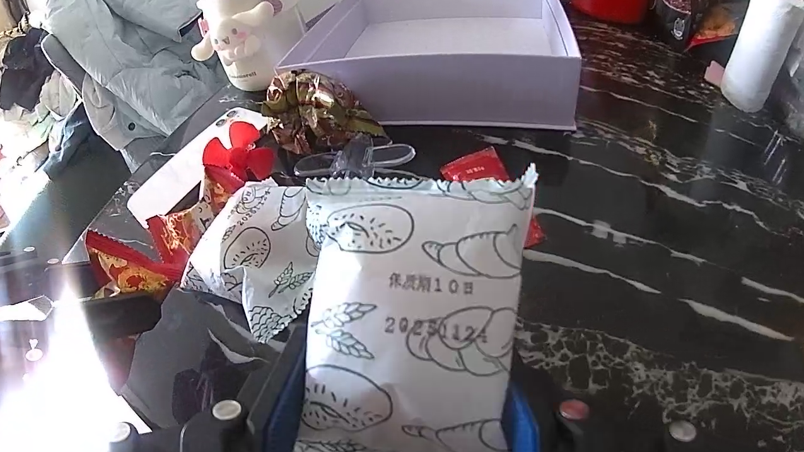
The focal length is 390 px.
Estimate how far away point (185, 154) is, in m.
0.314
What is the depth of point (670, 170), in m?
0.217
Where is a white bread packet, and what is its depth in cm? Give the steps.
Pixel: (410, 301)
Opposite edges: (306, 333), (514, 333)
Span in the image = 514 - 306 = 208 px
Physical span ~ 5.3 cm
Distance from the camera = focal length * physical span / span in the image = 390 * 5.3 / 208 = 9.9 cm
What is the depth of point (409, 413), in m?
0.082
